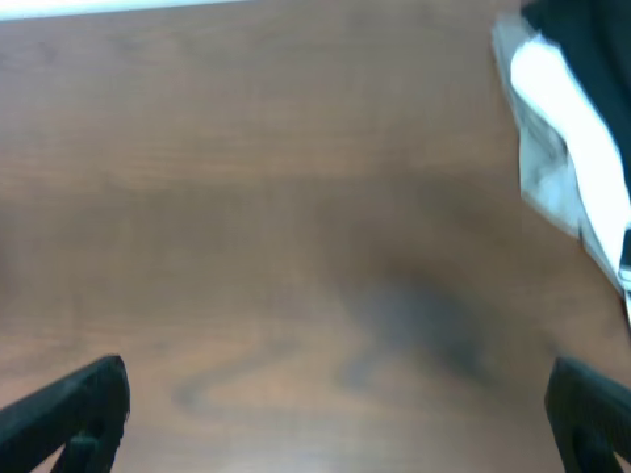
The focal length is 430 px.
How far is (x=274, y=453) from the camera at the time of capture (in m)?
0.335

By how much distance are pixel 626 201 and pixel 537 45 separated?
0.717 feet

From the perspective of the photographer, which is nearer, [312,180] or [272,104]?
[312,180]

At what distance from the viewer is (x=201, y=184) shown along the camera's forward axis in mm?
473

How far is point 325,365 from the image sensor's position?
1.189 feet

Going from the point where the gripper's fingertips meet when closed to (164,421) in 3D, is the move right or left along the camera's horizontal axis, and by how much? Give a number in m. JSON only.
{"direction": "left", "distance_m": 0.128}

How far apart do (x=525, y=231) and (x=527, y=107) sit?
0.463ft

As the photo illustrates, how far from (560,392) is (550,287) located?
32.1cm

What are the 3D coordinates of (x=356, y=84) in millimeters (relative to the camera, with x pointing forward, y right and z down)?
(519, 51, -186)

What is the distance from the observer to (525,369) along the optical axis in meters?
0.340

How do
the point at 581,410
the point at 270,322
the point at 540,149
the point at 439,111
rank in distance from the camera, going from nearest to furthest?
the point at 581,410 < the point at 270,322 < the point at 540,149 < the point at 439,111

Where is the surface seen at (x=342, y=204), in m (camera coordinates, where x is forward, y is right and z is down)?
(0.439, 0.028, -0.033)

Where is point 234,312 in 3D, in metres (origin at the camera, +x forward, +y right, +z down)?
(0.397, -0.074, 0.069)

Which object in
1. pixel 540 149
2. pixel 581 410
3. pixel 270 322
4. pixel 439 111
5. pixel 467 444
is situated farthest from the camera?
pixel 439 111

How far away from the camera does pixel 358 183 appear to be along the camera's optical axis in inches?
17.70

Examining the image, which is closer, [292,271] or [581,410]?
[581,410]

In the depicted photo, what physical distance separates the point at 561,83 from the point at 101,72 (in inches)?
22.49

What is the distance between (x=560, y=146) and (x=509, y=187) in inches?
2.36

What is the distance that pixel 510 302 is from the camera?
0.368 meters

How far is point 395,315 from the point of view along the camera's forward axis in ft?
1.233

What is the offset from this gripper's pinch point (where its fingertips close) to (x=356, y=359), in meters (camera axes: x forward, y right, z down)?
(0.267, 0.031, 0.070)

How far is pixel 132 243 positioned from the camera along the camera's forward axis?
1.466 ft

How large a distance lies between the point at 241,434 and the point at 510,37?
1.708 feet

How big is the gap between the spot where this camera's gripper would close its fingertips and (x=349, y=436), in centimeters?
26.9

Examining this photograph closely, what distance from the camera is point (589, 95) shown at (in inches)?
16.79

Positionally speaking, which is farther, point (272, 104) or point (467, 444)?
point (272, 104)

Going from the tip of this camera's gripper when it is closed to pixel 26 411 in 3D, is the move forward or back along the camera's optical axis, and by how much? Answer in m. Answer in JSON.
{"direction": "back", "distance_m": 0.026}
